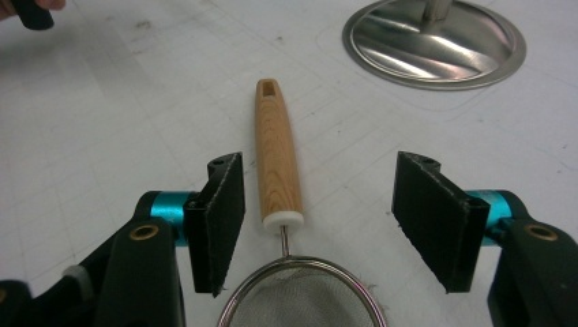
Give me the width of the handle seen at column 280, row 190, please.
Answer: The physical width of the handle seen at column 280, row 190 comes out to 2.1 centimeters.
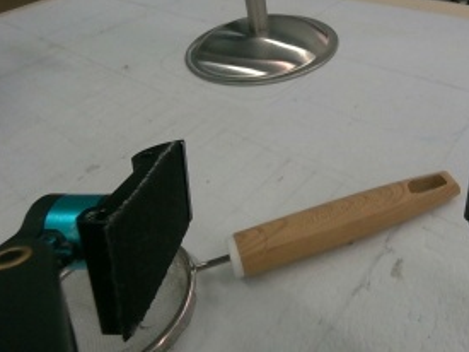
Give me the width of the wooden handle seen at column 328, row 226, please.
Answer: The physical width of the wooden handle seen at column 328, row 226 comes out to 2.0 centimeters.
